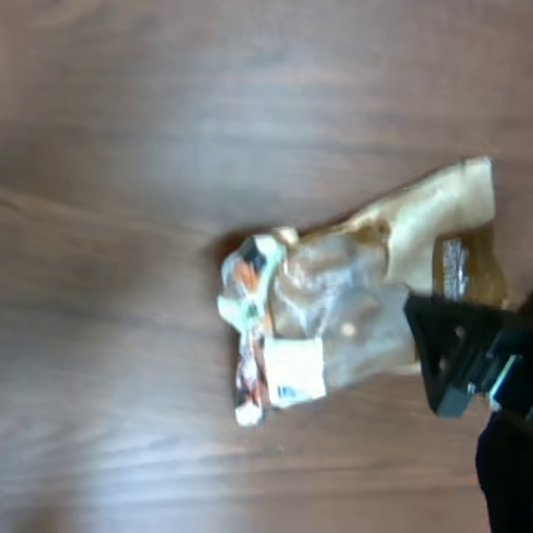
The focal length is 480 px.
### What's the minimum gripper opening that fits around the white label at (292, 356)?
~0.042 meters

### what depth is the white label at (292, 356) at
~0.325 meters

